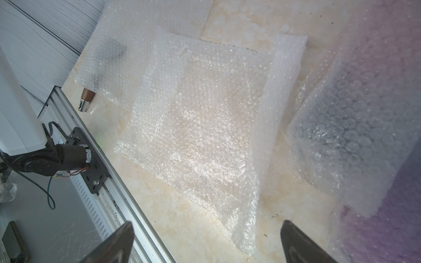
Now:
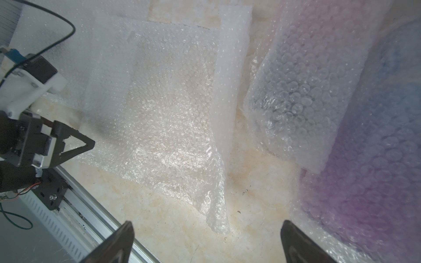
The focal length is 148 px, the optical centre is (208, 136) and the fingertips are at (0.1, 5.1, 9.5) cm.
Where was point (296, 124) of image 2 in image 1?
[350, 162]
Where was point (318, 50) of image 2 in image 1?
[383, 91]
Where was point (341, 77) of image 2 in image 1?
[408, 121]
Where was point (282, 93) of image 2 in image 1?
[336, 128]
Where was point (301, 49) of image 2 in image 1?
[363, 87]
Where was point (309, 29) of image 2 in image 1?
[374, 68]
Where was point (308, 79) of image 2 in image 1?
[368, 119]
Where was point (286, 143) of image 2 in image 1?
[336, 179]
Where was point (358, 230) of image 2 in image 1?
out of view
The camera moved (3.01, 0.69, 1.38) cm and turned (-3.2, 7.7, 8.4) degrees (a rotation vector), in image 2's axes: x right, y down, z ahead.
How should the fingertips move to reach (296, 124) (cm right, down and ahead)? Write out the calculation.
Match in image 1: (350, 162)
Lens distortion: small
Corrected for the turn = (350, 162) rotated by (3.2, -7.7, -8.4) degrees = (317, 134)
Disparity in x = 317 - 296 = 21 px
Pixels from centre = 317 - 208 = 109 px
Depth = (focal length · move right - pixels from centre · move ahead) / disparity = (148 · 3.01 - 109 · 1.38) / 21 = (445.48 - 150.42) / 21 = 295.06 / 21 = 14.1 cm
Right of the camera = (x - centre x) · depth / focal length = (296 - 208) · 14.1 / 148 = 8.4 cm
Down from the camera = (y - centre y) · depth / focal length = (124 - 136) · 14.1 / 148 = -1.1 cm
Offset = (right, down, depth) - fingertips = (8.4, -1.1, 14.1) - (0.1, 5.1, 9.5) = (8.3, -6.2, 4.6) cm
Between the fingers? no
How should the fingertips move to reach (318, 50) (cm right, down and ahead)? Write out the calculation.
Match in image 1: (383, 91)
Lens distortion: small
Corrected for the turn = (383, 91) rotated by (3.2, -7.7, -8.4) degrees = (337, 67)
Disparity in x = 337 - 318 = 19 px
Pixels from centre = 337 - 208 = 129 px
Depth = (focal length · move right - pixels from centre · move ahead) / disparity = (148 · 3.01 - 129 · 1.38) / 19 = (445.48 - 178.02) / 19 = 267.46 / 19 = 14.1 cm
Right of the camera ≈ 10.6 cm
Down from the camera ≈ -7.7 cm
Offset = (right, down, depth) - fingertips = (10.6, -7.7, 14.1) - (0.1, 5.1, 9.5) = (10.5, -12.8, 4.6) cm
Between the fingers? no
